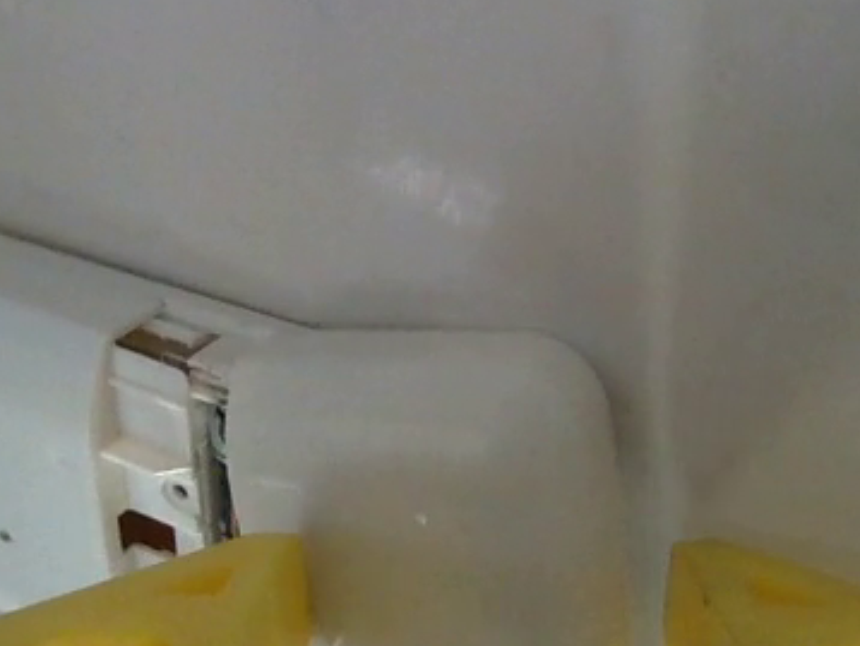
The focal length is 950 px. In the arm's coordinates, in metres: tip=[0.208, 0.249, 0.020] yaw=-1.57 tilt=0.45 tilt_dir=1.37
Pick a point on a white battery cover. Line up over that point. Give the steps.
White battery cover: at (433, 558)
Spot straight below the gripper: (489, 582)
Gap right in the picture ≈ -0.004 m
Gap up in the picture ≈ 0.006 m
Picture right, in the arm's axes = (cos(yaw), sin(yaw)) = (cos(-1.57), sin(-1.57)) = (0.001, -1.000)
Picture up, in the arm's axes = (-sin(yaw), cos(yaw)) = (1.000, 0.001)
Move = gap right × picture right + gap up × picture up = -0.004 × (0.001, -1.000) + 0.006 × (1.000, 0.001) = (0.006, 0.004) m
Target = tip + move = (0.208, 0.249) + (0.006, 0.004) = (0.214, 0.253) m
Distance to move = √(0.006² + 0.004²) = 0.007 m
Already lined up (within 0.02 m)? 0.007 < 0.02, so yes
